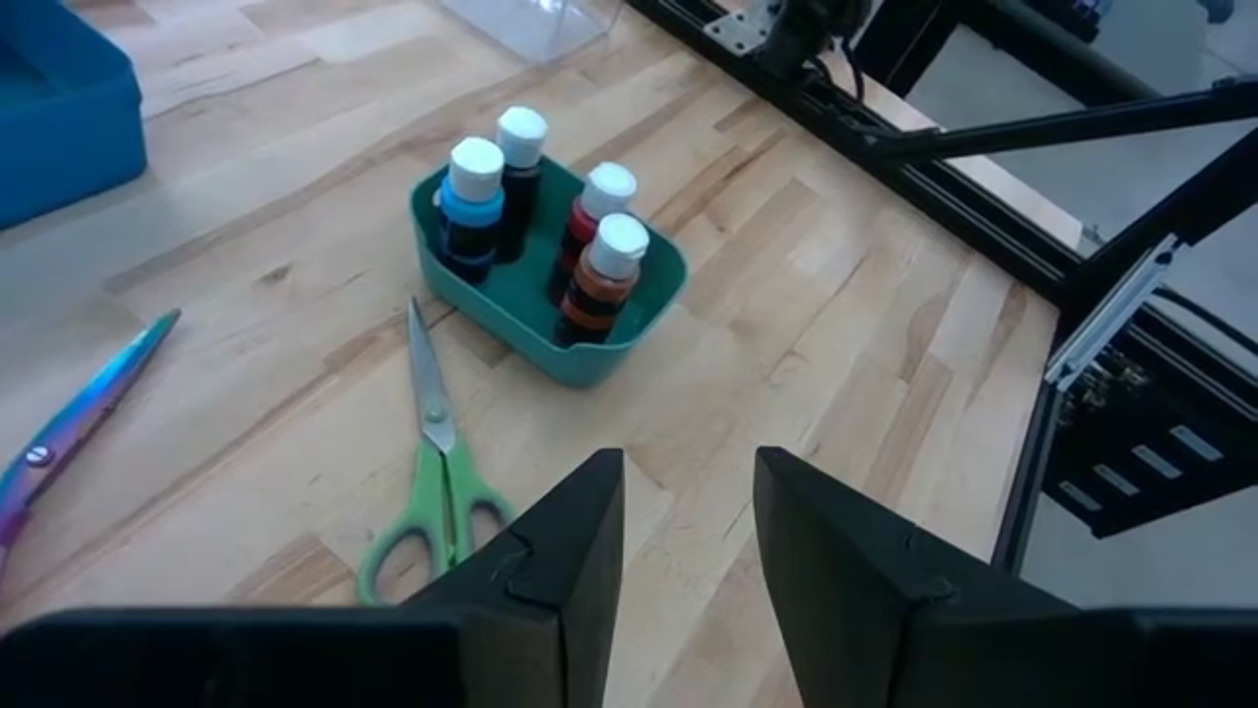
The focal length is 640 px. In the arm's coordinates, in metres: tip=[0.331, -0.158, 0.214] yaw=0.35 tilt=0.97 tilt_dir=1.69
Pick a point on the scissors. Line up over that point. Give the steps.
Scissors: pixel (453, 492)
Where the gripper would land: (496, 664)
Offset right in the image ≈ -0.031 m
Offset up in the image ≈ 0.077 m
Image right, in the arm's axes = (cos(yaw), sin(yaw)) = (cos(0.35), sin(0.35)) = (0.939, 0.343)
Image up, in the arm's axes = (-sin(yaw), cos(yaw)) = (-0.343, 0.939)
Move = offset right × image right + offset up × image up = -0.031 × (0.939, 0.343) + 0.077 × (-0.343, 0.939) = (-0.056, 0.062) m
Target = tip + move = (0.331, -0.158) + (-0.056, 0.062) = (0.275, -0.096) m
Distance to move = √((-0.056)² + 0.062²) = 0.084 m
Already lined up (within 0.02 m)? 0.084 ≥ 0.02, so no
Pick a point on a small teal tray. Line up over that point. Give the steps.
Small teal tray: pixel (592, 360)
Where the gripper would land: (496, 664)
Offset right in the image ≈ 0.031 m
Offset up in the image ≈ 0.151 m
Image right, in the arm's axes = (cos(yaw), sin(yaw)) = (cos(0.35), sin(0.35)) = (0.939, 0.343)
Image up, in the arm's axes = (-sin(yaw), cos(yaw)) = (-0.343, 0.939)
Move = offset right × image right + offset up × image up = 0.031 × (0.939, 0.343) + 0.151 × (-0.343, 0.939) = (-0.023, 0.152) m
Target = tip + move = (0.331, -0.158) + (-0.023, 0.152) = (0.308, -0.006) m
Distance to move = √((-0.023)² + 0.152²) = 0.154 m
Already lined up (within 0.02 m)? 0.154 ≥ 0.02, so no
